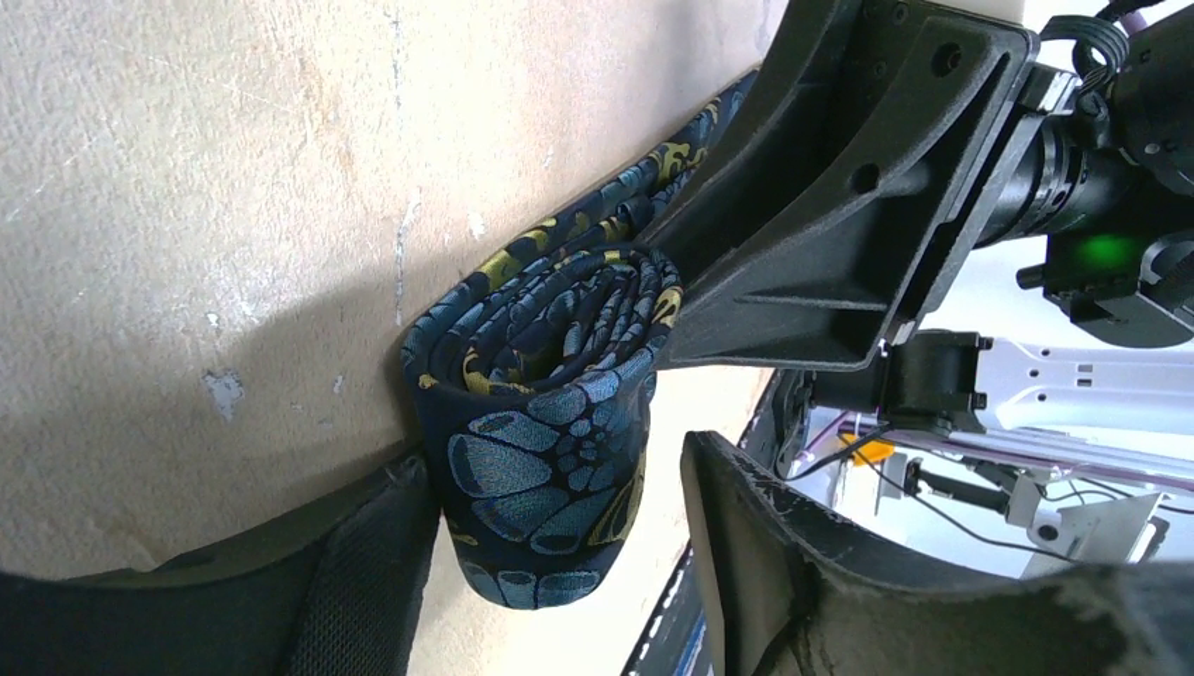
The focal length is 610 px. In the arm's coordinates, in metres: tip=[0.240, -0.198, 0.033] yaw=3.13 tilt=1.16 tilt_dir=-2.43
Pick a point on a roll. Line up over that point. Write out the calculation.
Roll: at (555, 472)
Where the gripper would land: (574, 446)
Gap right in the image: about -0.022 m
Gap up in the image: about 0.003 m
Image right, in the arm's axes = (cos(yaw), sin(yaw)) = (cos(3.13), sin(3.13)) = (-1.000, 0.012)
Image up, in the arm's axes = (-sin(yaw), cos(yaw)) = (-0.012, -1.000)
Move = gap right * image right + gap up * image up = -0.022 * (-1.000, 0.012) + 0.003 * (-0.012, -1.000) = (0.022, -0.003) m
New position = tip + move = (0.240, -0.198) + (0.022, -0.003) = (0.262, -0.201) m
Distance to move = sqrt(0.022^2 + (-0.003)^2) = 0.022 m
Lined up to begin with (within 0.02 m)? 0.022 >= 0.02, so no
